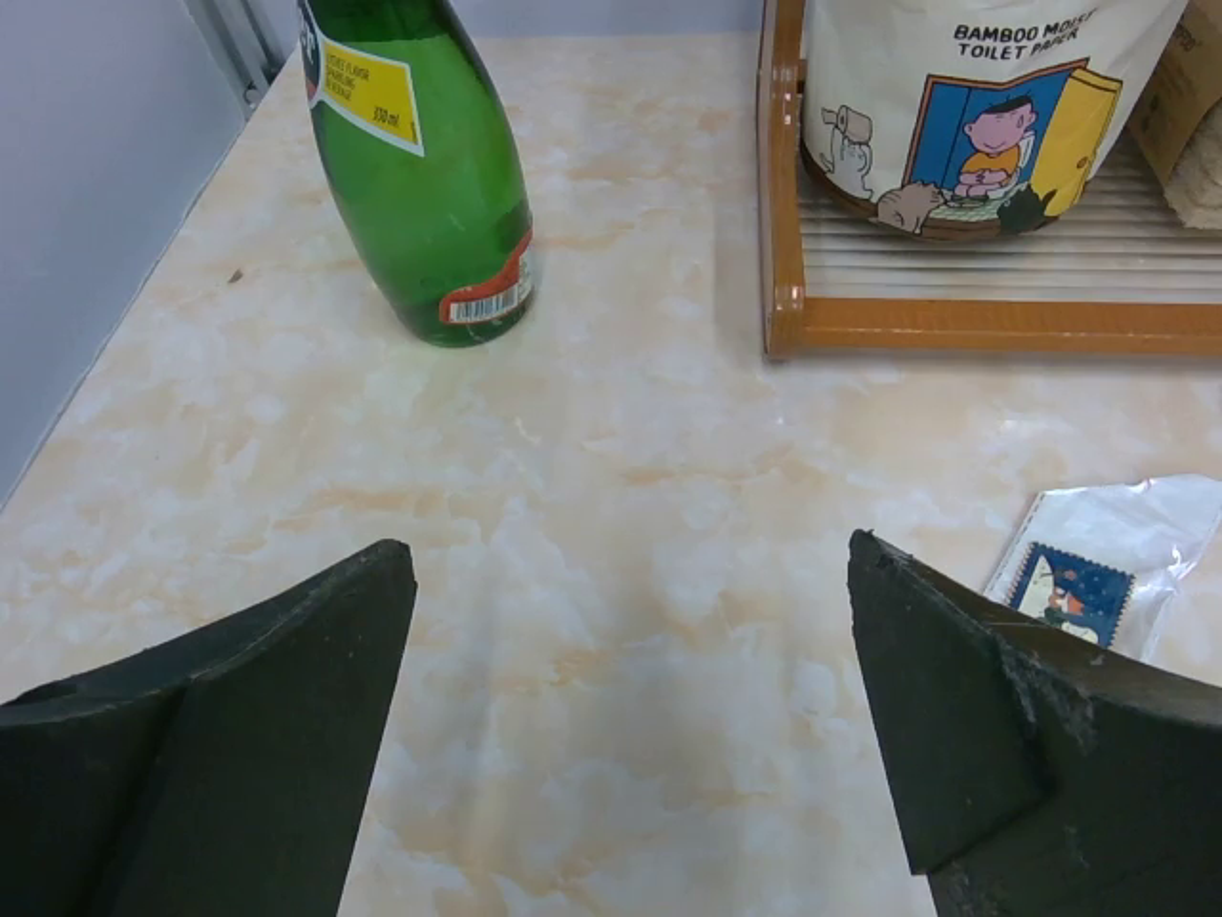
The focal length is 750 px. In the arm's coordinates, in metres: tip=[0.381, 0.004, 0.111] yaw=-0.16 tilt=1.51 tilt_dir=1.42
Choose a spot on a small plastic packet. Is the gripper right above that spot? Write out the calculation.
Small plastic packet: pixel (1096, 562)
Spot straight below the gripper: (645, 711)
Error right in the picture ~ 0.146 m
Error up in the picture ~ 0.044 m
Picture right, in the arm's axes = (cos(yaw), sin(yaw)) = (cos(-0.16), sin(-0.16)) = (0.987, -0.159)
Picture up, in the arm's axes = (-sin(yaw), cos(yaw)) = (0.159, 0.987)
Move = error right * picture right + error up * picture up = 0.146 * (0.987, -0.159) + 0.044 * (0.159, 0.987) = (0.151, 0.020) m
Goal = tip + move = (0.381, 0.004) + (0.151, 0.020) = (0.532, 0.024) m
Length of the move = sqrt(0.151**2 + 0.020**2) = 0.152 m
Lined up (within 0.02 m)? 0.152 >= 0.02, so no
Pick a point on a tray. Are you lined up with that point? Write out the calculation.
Tray: pixel (1114, 277)
Spot straight below the gripper: (645, 711)
Error right in the picture ~ 0.195 m
Error up in the picture ~ 0.170 m
Picture right, in the arm's axes = (cos(yaw), sin(yaw)) = (cos(-0.16), sin(-0.16)) = (0.987, -0.159)
Picture up, in the arm's axes = (-sin(yaw), cos(yaw)) = (0.159, 0.987)
Move = error right * picture right + error up * picture up = 0.195 * (0.987, -0.159) + 0.170 * (0.159, 0.987) = (0.219, 0.137) m
Goal = tip + move = (0.381, 0.004) + (0.219, 0.137) = (0.600, 0.141) m
Length of the move = sqrt(0.219**2 + 0.137**2) = 0.258 m
Lined up (within 0.02 m)? 0.258 >= 0.02, so no
